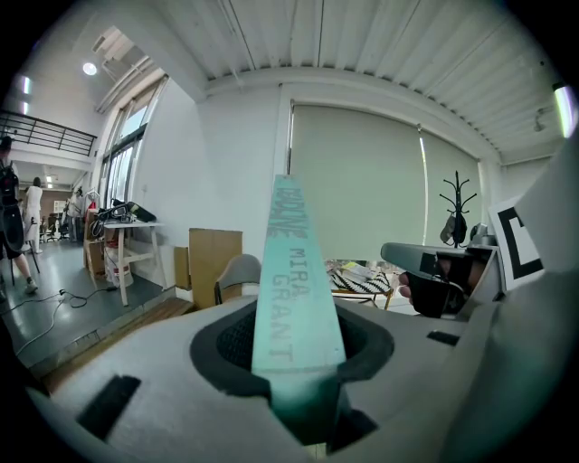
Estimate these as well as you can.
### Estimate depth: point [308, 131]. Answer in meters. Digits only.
1.33

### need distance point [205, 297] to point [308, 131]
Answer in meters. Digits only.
2.20

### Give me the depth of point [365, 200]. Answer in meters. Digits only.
1.35

